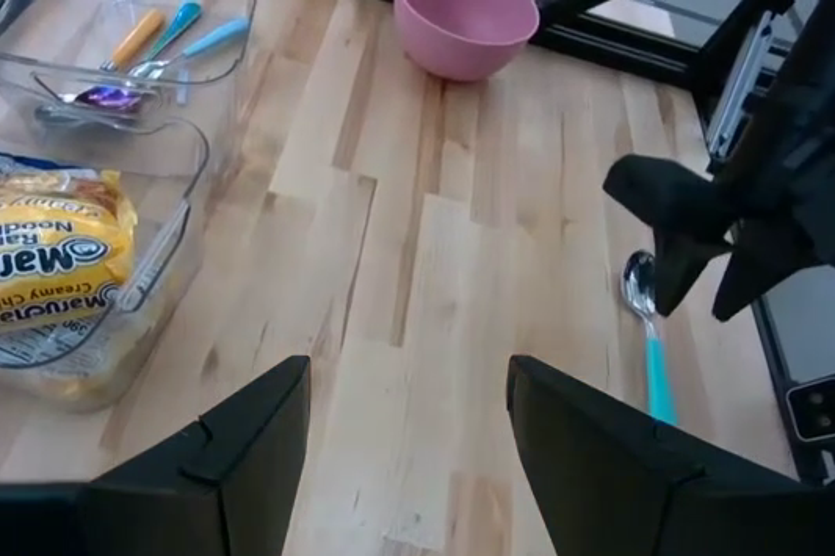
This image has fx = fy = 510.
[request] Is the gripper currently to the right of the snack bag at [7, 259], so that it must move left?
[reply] yep
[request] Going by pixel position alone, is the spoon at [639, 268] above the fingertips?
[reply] yep
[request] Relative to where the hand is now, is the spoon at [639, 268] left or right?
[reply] right
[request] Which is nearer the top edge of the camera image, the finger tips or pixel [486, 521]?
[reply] the finger tips
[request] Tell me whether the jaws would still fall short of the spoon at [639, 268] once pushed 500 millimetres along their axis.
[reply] nope
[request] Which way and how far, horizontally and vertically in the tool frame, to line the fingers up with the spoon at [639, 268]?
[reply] right by 8.8 inches; down by 3.1 inches
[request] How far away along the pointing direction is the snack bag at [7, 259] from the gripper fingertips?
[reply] 5.2 inches
